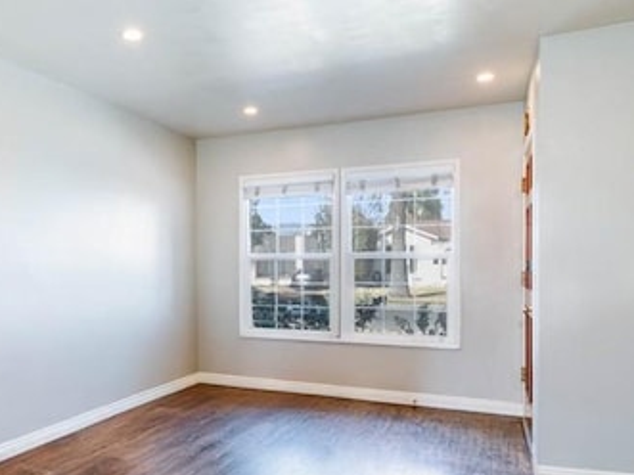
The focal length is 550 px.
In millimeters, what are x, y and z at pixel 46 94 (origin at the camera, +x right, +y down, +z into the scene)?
(-2043, -1080, 3916)

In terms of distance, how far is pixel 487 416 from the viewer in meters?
5.02

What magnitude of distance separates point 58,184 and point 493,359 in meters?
4.00

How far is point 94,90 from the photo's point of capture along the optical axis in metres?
4.31

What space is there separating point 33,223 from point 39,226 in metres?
0.06

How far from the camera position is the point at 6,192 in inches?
139

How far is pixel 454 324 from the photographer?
528 centimetres

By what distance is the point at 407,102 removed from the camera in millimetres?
5045

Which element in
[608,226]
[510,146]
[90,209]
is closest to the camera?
[608,226]

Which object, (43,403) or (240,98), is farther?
(240,98)

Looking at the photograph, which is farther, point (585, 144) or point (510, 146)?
point (510, 146)

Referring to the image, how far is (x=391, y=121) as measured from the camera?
552 centimetres

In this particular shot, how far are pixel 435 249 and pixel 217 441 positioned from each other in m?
2.68

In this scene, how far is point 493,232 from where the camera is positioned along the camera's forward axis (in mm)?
5214

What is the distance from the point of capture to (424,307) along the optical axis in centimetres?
543

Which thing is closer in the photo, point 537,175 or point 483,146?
point 537,175

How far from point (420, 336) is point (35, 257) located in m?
3.53

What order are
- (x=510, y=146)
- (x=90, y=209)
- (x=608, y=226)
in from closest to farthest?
1. (x=608, y=226)
2. (x=90, y=209)
3. (x=510, y=146)

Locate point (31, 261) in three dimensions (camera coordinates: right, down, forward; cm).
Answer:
(-208, 17, 373)

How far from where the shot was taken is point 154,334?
521 centimetres

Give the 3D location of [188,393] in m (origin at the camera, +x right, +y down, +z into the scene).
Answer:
(-1.33, 1.61, 5.46)

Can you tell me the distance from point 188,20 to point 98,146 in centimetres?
182

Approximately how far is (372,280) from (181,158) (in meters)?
2.39
